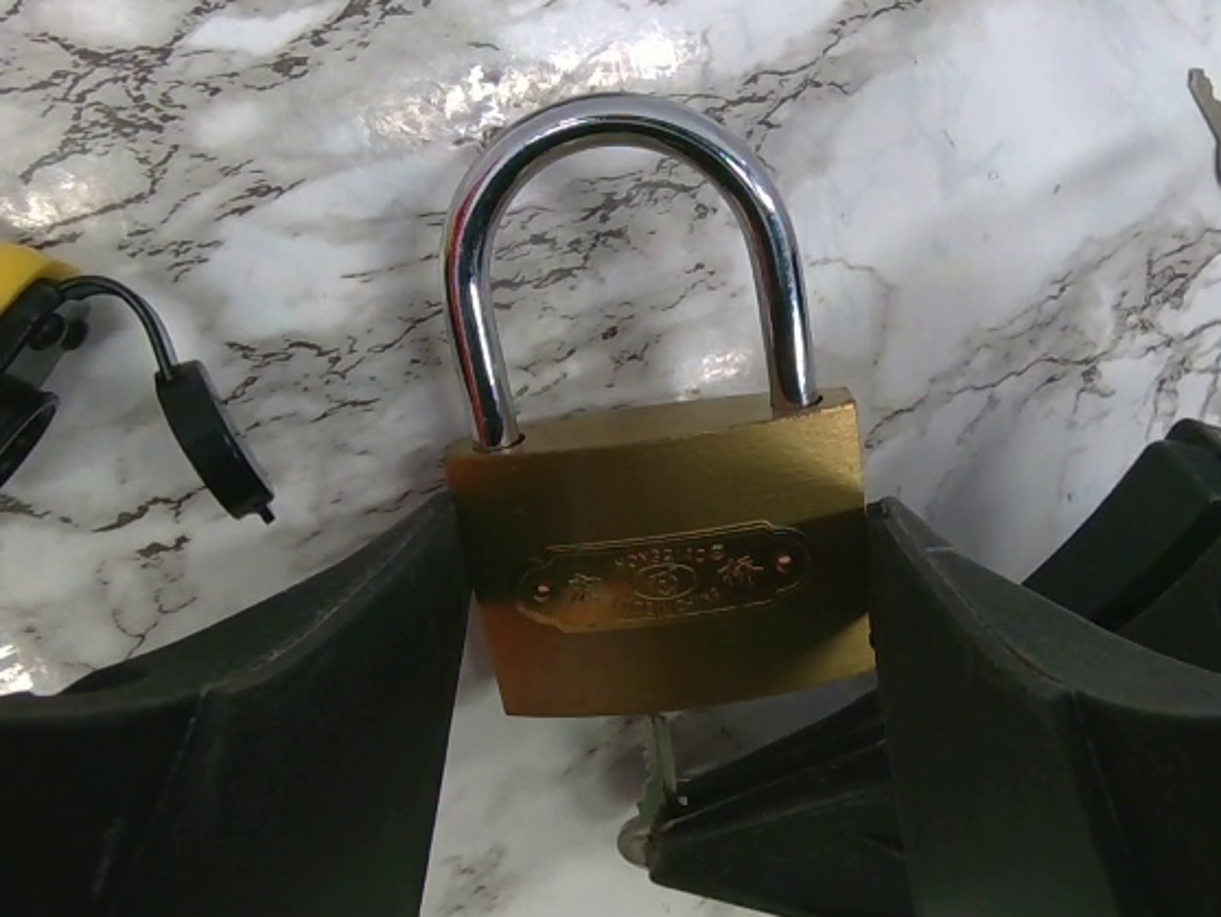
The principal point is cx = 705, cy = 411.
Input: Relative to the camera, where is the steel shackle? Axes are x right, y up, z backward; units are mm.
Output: [-16, 41, -121]
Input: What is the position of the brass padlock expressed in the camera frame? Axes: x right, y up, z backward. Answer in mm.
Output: [-6, -23, -137]
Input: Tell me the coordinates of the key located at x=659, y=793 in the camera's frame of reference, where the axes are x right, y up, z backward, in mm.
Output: [-9, -74, -164]
